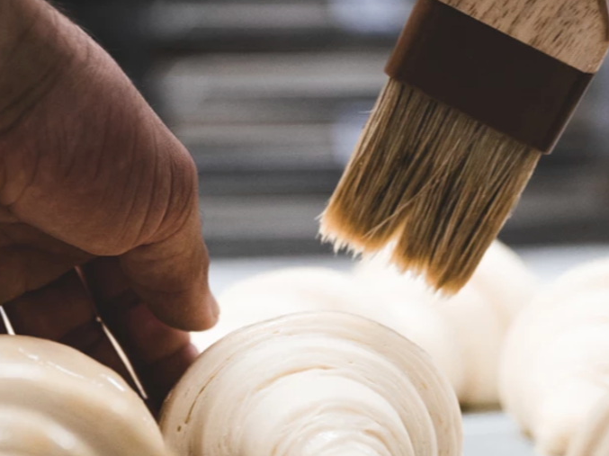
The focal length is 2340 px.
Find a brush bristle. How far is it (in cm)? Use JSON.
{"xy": [426, 187], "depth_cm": 61.6}
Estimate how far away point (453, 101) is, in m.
0.61
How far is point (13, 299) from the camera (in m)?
0.65
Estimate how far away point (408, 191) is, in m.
0.62
